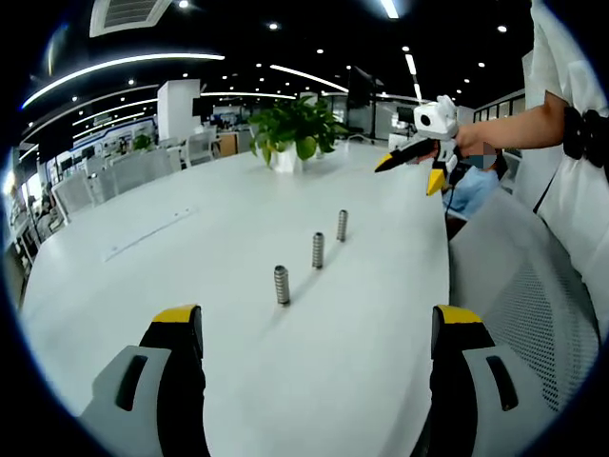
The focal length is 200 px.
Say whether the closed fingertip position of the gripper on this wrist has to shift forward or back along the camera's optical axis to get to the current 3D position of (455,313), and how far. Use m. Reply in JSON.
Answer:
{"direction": "back", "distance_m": 0.039}

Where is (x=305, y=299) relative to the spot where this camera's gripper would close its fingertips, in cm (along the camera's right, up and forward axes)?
(-1.2, -3.9, 12.9)

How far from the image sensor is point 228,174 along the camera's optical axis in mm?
756

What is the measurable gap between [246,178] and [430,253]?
2.084 feet

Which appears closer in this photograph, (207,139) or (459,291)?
(459,291)

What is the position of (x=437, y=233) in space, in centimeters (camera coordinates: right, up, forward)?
(27.8, -2.4, 38.8)

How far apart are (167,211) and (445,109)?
69.2cm

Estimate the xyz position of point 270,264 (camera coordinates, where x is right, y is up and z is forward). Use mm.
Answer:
(-65, -64, 303)

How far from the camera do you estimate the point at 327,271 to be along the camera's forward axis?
291 mm

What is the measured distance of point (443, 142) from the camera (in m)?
0.291

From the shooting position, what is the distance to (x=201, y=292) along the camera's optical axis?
23.8cm

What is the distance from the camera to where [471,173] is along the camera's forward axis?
2.809 ft

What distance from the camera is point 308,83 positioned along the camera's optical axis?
512.8 cm

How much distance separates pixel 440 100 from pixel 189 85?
246.45 inches

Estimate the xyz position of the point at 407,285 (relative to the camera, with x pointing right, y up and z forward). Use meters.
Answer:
(0.140, -0.091, 0.263)

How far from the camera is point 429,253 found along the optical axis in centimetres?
32.6

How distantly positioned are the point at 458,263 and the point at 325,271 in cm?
24.7

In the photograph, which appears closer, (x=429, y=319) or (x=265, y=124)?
(x=429, y=319)

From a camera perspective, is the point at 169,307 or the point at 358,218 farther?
the point at 358,218

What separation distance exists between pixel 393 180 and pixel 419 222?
34.9 centimetres

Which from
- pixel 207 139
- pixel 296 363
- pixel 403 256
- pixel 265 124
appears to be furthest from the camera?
pixel 207 139

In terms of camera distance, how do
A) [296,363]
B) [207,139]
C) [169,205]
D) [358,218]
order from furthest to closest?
1. [207,139]
2. [169,205]
3. [358,218]
4. [296,363]

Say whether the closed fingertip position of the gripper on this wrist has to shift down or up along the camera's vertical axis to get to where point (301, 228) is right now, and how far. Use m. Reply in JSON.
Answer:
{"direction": "up", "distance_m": 0.047}

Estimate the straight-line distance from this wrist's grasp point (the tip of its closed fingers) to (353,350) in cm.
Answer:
10.8

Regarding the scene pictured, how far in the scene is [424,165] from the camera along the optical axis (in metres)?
1.114

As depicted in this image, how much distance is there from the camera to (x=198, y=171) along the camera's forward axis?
83.4 cm

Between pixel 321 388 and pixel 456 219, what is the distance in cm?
102.3
